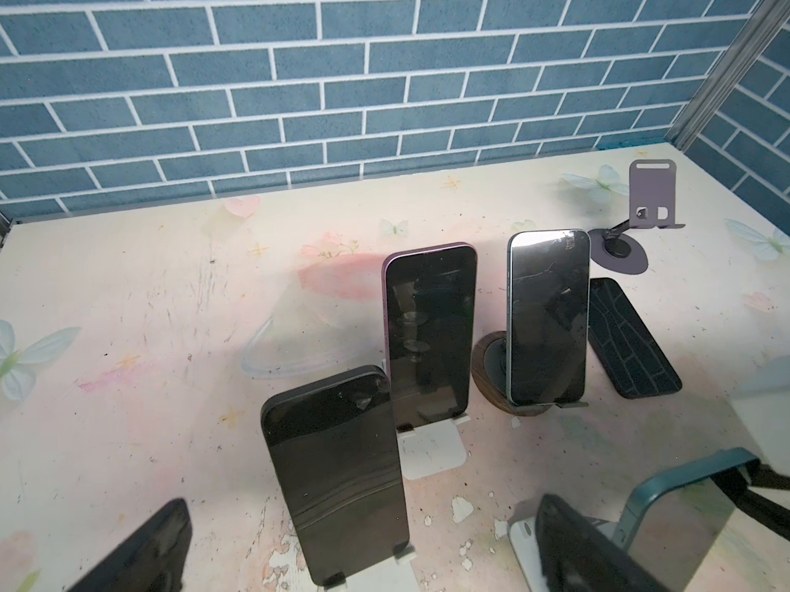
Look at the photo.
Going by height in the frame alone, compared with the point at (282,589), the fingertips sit higher.
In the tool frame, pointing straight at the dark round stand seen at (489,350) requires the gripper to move down.
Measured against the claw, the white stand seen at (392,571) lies right.
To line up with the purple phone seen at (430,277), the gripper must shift right.
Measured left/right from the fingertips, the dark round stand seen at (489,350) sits 5.5 inches to the right.
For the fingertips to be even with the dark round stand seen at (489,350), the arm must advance 10.2 inches.
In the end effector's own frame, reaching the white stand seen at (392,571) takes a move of 1.0 inches to the right, 8.6 inches down and 3.8 inches forward.
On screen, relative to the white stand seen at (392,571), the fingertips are higher.
